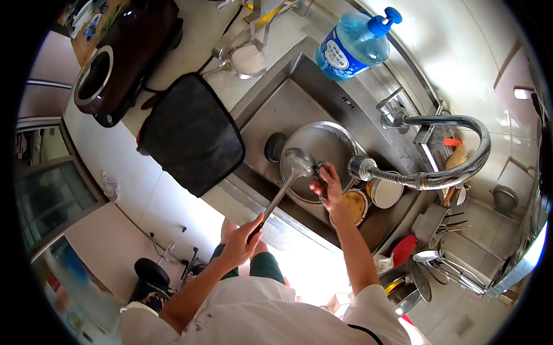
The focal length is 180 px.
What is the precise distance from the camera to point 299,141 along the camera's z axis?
614 millimetres

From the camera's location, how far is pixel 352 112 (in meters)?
0.512

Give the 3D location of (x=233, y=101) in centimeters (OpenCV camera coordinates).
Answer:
(-11.9, -15.5, 38.8)

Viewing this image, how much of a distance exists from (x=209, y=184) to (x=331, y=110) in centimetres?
46.5

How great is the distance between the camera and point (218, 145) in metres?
0.399

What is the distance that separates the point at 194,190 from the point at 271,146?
0.773ft

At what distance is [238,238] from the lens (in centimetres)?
36.4

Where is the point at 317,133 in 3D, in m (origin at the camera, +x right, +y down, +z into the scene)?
(0.118, -0.119, 0.605)

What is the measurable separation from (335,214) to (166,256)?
4.288 feet

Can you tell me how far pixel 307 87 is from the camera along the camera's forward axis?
0.545 metres

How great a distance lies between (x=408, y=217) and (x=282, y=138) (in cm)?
55.8

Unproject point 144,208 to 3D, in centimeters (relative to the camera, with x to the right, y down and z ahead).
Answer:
(-119.0, 35.4, 114.3)

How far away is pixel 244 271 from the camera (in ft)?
2.204

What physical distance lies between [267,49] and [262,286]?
0.672 m

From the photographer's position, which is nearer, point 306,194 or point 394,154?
point 394,154

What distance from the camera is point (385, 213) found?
739 millimetres

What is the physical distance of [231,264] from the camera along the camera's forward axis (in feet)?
1.125

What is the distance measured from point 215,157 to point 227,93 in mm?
157

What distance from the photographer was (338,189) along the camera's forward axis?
17.75 inches
